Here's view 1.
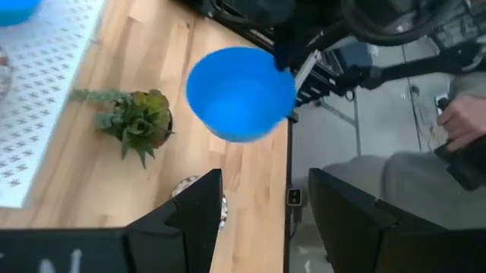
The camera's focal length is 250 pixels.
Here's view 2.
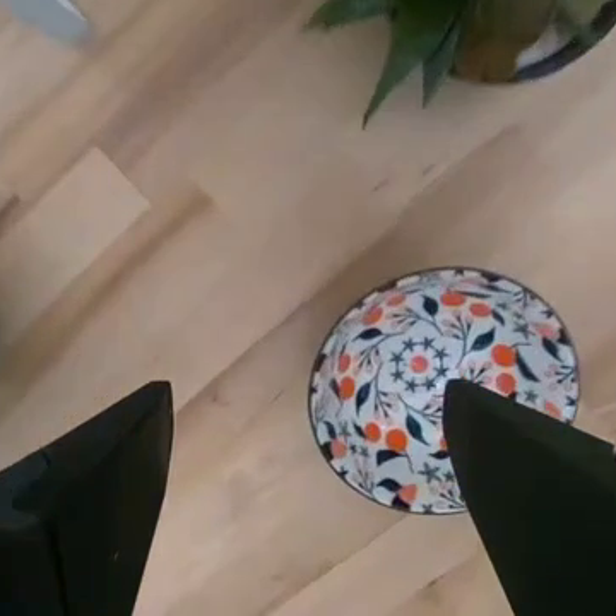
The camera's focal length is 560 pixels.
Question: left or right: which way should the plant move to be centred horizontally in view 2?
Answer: left

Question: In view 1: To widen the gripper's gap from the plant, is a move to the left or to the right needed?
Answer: right

